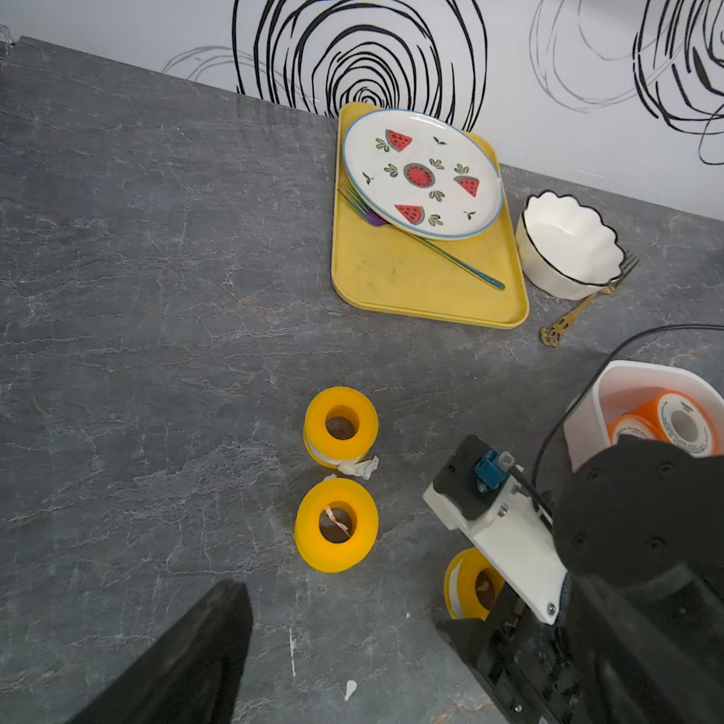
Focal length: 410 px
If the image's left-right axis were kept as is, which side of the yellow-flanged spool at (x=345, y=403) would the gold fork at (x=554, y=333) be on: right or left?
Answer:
right
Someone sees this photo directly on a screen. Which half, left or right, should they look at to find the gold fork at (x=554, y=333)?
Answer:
right
